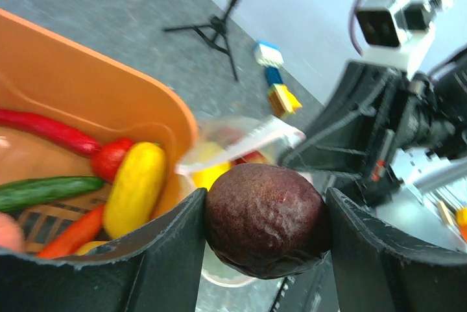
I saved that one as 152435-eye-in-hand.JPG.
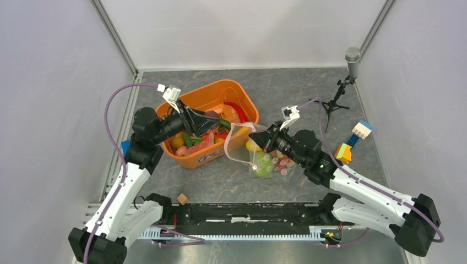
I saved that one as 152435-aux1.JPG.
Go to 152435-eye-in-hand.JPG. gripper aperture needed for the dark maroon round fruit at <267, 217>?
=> 1.7 in.
